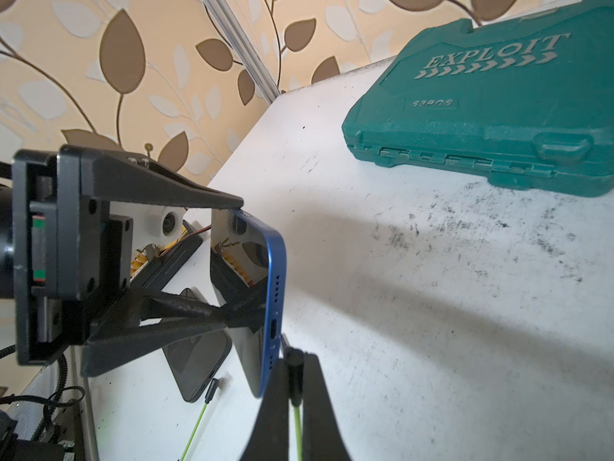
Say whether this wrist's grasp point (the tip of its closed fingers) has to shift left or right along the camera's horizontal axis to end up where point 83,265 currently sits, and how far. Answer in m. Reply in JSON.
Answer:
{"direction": "left", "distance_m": 0.104}

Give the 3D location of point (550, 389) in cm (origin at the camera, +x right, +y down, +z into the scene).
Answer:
(13.3, 8.2, 15.3)

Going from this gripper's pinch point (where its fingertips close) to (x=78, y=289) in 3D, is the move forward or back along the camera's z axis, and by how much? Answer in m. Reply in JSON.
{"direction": "forward", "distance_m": 0.023}

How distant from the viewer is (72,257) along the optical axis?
114 mm

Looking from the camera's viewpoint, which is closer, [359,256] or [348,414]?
[348,414]

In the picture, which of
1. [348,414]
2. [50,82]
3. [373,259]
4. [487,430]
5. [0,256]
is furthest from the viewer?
[50,82]

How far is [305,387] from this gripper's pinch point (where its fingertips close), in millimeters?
19

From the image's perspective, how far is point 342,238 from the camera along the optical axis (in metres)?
0.290

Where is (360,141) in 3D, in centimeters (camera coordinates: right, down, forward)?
(6.2, -9.8, 31.0)

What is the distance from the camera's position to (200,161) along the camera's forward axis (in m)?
0.666

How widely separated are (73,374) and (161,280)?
0.694ft

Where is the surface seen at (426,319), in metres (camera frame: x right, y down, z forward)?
(0.090, 0.062, 0.203)

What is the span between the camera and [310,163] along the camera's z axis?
41.5cm

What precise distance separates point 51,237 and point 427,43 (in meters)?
0.410

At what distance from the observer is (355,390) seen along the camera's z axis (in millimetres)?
198

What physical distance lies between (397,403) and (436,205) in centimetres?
16.3

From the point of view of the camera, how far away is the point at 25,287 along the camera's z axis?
113 mm

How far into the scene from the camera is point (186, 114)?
24.38 inches

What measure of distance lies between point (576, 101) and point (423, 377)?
0.200m

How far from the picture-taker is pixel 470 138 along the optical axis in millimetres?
219

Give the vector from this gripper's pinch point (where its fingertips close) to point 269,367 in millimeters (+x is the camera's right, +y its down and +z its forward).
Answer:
(-11, 9, 22)

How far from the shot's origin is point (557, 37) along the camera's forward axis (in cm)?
22.5

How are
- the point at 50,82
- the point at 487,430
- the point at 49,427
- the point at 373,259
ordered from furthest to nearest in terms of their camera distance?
1. the point at 50,82
2. the point at 49,427
3. the point at 373,259
4. the point at 487,430

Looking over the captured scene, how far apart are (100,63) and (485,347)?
2.377 ft

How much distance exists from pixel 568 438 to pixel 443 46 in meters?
0.341

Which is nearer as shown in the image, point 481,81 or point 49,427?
point 481,81

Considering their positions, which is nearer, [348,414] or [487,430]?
[487,430]
